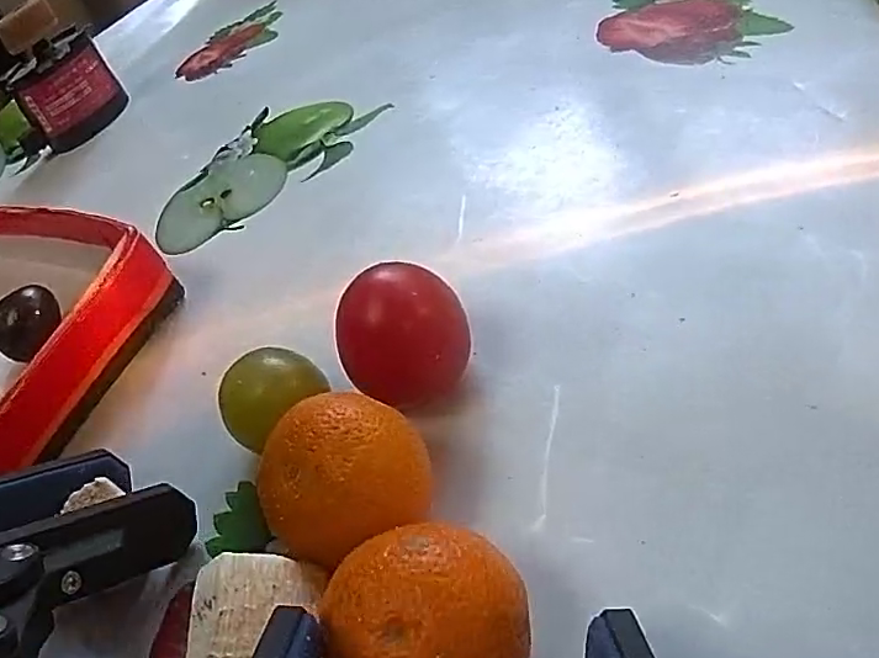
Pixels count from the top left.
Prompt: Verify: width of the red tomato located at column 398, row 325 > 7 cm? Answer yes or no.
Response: no

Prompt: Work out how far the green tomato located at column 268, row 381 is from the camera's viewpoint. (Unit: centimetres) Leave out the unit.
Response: 16.9

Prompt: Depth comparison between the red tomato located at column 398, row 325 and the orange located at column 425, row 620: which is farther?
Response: red tomato

